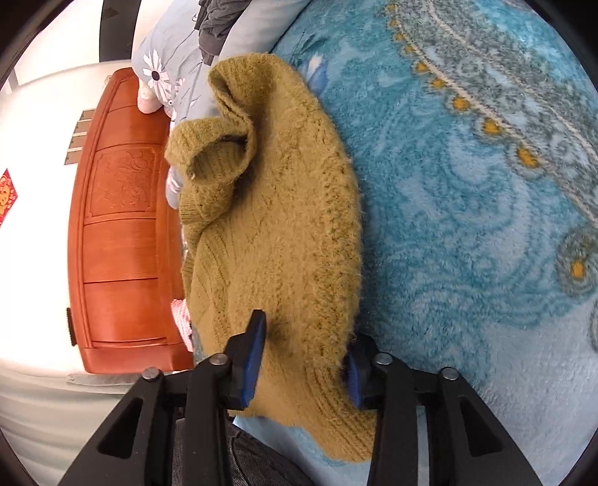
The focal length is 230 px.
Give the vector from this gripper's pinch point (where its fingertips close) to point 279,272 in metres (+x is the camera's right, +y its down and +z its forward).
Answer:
(-0.013, -0.027, 0.009)

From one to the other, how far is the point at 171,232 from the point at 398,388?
103.2 centimetres

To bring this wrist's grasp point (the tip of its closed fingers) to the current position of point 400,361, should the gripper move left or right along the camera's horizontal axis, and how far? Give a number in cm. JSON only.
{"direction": "right", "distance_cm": 3.8}

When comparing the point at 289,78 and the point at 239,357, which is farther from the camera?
the point at 289,78

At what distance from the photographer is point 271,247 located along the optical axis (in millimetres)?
149

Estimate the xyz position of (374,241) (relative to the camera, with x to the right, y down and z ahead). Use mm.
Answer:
(36, -7, 105)

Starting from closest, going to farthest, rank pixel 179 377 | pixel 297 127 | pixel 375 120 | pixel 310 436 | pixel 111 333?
1. pixel 179 377
2. pixel 375 120
3. pixel 297 127
4. pixel 310 436
5. pixel 111 333

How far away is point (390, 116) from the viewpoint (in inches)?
3.45

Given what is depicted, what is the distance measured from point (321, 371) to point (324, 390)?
0.012 m

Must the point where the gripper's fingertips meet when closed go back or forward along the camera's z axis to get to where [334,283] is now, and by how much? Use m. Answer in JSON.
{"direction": "back", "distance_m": 0.027}

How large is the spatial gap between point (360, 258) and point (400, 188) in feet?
0.119

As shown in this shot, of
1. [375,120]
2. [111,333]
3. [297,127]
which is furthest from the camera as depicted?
[111,333]

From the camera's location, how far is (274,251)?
14.5 centimetres

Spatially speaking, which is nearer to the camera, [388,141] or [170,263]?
[388,141]

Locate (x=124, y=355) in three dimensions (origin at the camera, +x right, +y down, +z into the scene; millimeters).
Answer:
(-762, 431, 725)

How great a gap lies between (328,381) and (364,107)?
0.142 metres

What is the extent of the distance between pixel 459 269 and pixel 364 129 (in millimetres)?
82

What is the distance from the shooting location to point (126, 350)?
73.5cm

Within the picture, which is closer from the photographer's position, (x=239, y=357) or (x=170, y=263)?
(x=239, y=357)

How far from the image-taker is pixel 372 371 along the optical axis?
78 millimetres

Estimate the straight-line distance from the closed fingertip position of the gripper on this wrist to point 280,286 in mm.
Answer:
24

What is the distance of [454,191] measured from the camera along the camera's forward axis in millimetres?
68

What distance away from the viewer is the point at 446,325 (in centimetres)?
7.2

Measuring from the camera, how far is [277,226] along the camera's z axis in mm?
144

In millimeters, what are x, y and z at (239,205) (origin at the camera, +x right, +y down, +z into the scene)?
(-52, -46, 195)

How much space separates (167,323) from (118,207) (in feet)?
1.839

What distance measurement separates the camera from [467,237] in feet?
0.214
